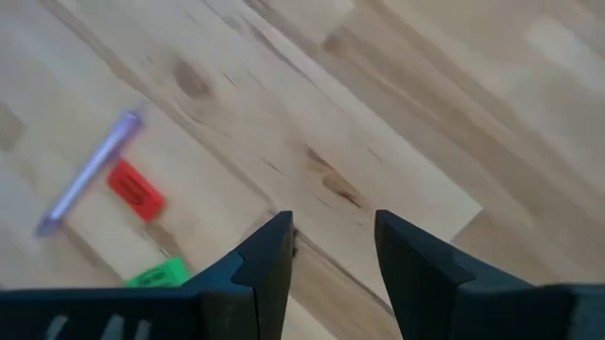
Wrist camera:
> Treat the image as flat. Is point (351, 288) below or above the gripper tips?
Below.
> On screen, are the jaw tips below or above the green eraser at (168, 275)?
Above.
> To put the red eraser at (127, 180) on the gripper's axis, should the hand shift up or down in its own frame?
down
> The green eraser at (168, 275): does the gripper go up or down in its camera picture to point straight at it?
down
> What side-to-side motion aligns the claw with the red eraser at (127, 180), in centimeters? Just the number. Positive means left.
14.8
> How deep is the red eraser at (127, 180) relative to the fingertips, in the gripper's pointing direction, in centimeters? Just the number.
11.5
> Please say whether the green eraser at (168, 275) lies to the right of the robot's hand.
No.
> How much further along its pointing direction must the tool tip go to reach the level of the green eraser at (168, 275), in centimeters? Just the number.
8.8
